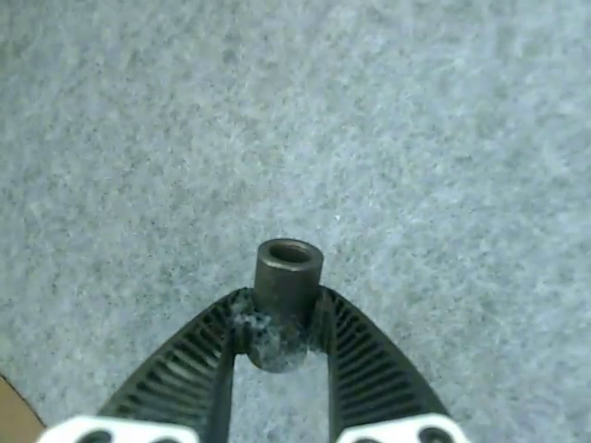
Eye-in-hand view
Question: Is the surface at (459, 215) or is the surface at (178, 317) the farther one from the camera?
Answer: the surface at (178, 317)

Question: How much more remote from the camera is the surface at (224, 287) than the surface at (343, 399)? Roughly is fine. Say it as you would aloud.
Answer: eighty-eight millimetres

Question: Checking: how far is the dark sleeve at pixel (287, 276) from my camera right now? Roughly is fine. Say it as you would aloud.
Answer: one hundred seven millimetres

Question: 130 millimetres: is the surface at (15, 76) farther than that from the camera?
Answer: yes

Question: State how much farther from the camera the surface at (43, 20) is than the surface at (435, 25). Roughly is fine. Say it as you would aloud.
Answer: seventy millimetres

